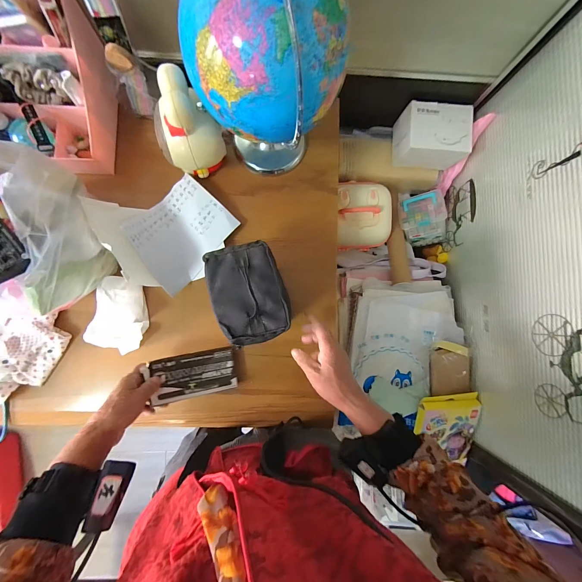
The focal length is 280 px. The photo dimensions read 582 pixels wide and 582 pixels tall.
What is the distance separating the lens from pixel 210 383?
502 millimetres

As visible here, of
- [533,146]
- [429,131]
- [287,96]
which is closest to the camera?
[287,96]

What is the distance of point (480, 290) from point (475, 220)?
0.579 feet

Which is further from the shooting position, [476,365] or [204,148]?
[476,365]

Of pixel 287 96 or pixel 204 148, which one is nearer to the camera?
pixel 287 96

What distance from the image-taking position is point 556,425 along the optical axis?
1.613 ft

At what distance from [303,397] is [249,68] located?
1.660 feet

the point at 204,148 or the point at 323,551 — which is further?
the point at 204,148

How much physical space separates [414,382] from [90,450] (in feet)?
2.074

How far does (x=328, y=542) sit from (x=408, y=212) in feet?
2.322

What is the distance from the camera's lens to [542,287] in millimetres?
521

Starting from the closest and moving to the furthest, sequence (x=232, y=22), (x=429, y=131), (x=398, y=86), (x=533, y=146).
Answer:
(x=232, y=22) → (x=533, y=146) → (x=429, y=131) → (x=398, y=86)

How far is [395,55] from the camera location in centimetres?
70.9

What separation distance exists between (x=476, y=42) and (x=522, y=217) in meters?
0.373

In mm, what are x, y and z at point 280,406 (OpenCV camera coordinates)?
(-20, 231, 554)

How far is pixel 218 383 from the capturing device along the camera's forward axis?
1.667 feet

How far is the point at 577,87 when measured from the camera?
0.446 meters

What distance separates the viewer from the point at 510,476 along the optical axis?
0.569 metres

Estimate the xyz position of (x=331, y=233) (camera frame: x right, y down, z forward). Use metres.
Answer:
(0.084, -0.119, 0.575)

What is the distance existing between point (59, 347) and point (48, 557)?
1.138 ft

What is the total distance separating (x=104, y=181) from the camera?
0.553m

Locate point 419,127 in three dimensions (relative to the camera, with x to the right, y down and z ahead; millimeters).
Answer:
(288, -366, 623)

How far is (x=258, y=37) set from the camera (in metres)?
0.291
